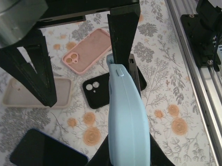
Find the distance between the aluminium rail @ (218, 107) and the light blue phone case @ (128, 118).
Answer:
15.5 inches
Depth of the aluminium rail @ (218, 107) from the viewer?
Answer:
13.9 inches
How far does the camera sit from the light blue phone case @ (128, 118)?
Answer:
2.5 inches
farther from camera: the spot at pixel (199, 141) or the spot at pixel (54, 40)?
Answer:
the spot at pixel (54, 40)
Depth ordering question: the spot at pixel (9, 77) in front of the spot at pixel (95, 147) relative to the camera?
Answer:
no
